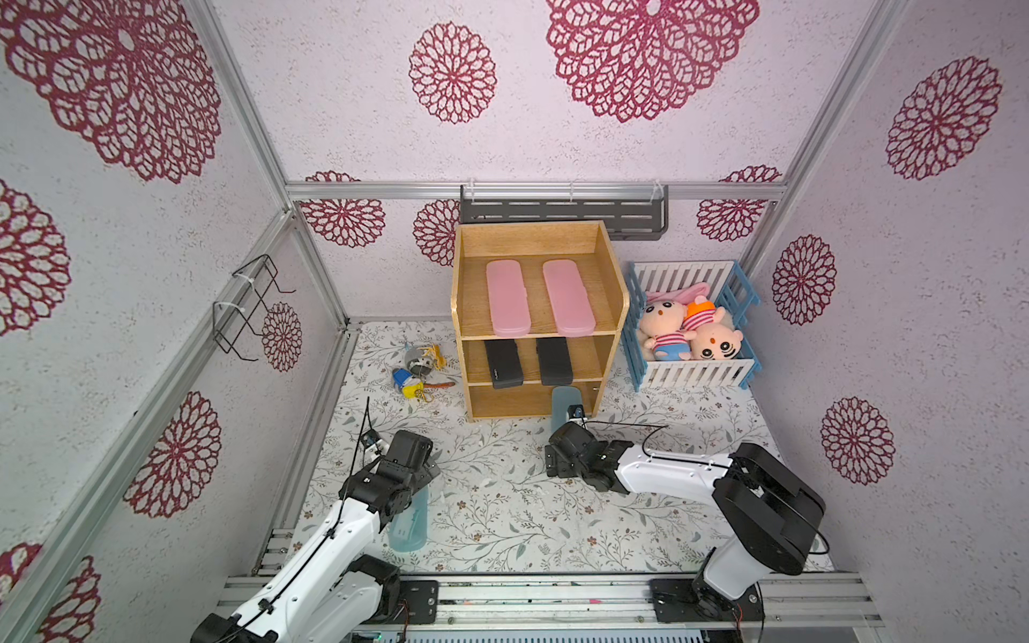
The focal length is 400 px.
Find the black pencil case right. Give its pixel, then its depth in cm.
(556, 349), 92.5 cm
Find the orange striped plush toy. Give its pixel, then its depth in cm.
(711, 336), 100.7 cm
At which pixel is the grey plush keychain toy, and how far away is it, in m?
(418, 365), 1.052 m
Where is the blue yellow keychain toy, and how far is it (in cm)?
(412, 387), 103.4 cm
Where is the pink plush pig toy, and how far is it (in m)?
(662, 316), 1.030 m
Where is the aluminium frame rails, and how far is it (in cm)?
(791, 600), 77.1 cm
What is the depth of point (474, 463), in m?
0.94
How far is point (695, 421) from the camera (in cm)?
101.1
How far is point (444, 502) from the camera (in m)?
0.88
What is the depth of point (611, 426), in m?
1.01
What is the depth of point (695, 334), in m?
1.03
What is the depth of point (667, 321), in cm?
103.6
